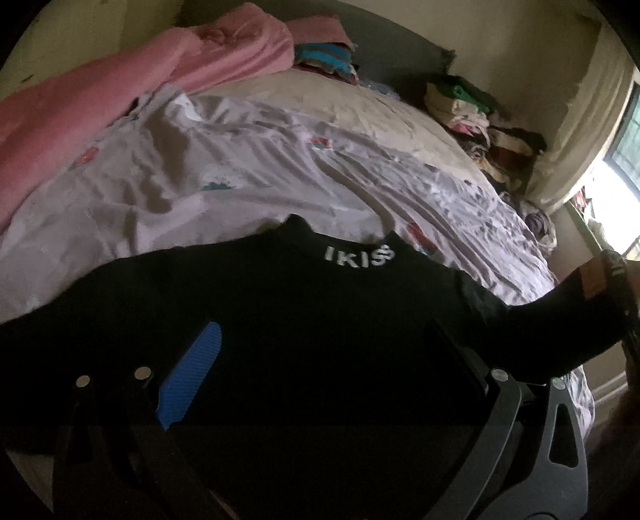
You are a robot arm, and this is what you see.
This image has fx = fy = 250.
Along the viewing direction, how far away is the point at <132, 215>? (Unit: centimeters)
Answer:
19.0 centimeters
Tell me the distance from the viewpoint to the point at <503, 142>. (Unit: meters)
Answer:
1.241 meters
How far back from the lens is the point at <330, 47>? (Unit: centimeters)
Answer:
107.6 centimeters
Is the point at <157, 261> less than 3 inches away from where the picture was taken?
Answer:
no
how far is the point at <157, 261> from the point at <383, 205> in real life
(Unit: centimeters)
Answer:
30.3 centimeters
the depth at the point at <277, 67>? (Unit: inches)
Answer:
35.2 inches
